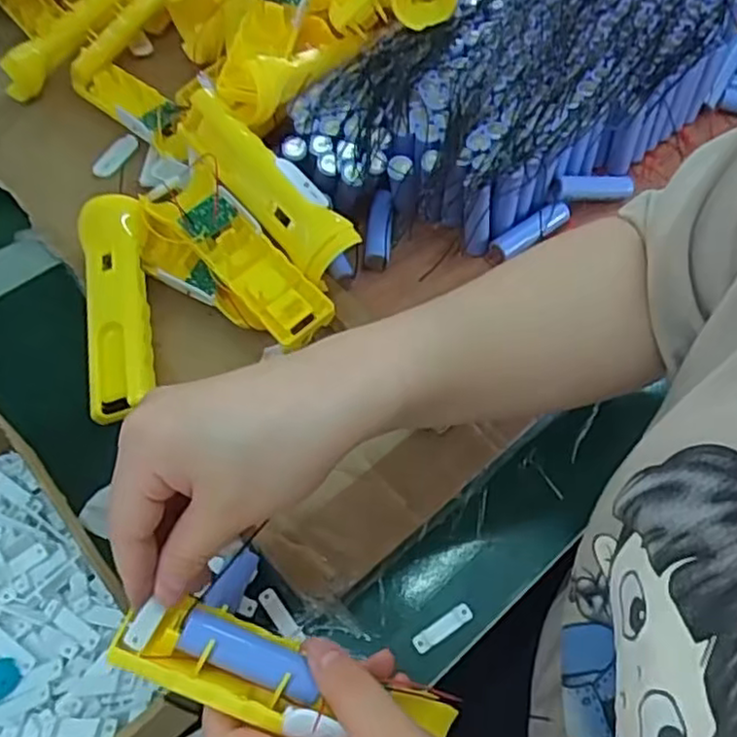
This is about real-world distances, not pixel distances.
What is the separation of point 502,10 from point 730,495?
1.581 feet

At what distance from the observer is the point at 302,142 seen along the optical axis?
1.629 feet

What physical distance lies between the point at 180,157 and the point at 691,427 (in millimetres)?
440

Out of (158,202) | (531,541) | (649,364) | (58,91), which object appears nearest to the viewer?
(649,364)

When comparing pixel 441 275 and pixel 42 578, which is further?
pixel 441 275

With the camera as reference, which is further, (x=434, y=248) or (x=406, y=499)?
(x=434, y=248)

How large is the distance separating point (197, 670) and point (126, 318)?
24.8 cm

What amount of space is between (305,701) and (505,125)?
15.66 inches

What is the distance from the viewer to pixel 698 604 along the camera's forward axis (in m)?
0.237

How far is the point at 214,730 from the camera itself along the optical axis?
29.5 cm

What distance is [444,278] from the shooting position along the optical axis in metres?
0.512

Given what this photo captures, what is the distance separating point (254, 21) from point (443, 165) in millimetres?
183

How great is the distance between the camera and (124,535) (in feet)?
0.916

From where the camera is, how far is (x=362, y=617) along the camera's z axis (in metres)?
0.396

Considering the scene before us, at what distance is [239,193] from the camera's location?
0.483m

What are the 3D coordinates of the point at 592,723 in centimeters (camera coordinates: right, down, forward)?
(10.5, 16.7, 32.6)

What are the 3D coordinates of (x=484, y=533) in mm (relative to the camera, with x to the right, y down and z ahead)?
(71, 101, 429)

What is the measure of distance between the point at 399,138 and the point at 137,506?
1.088 ft

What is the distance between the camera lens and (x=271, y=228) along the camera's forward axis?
1.569ft

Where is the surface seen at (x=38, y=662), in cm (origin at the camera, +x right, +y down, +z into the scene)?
(-16.9, 15.0, 35.9)

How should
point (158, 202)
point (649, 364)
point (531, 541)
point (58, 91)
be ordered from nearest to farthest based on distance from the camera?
point (649, 364), point (531, 541), point (158, 202), point (58, 91)

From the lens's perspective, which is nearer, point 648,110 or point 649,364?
point 649,364

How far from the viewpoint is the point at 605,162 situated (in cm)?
55.2
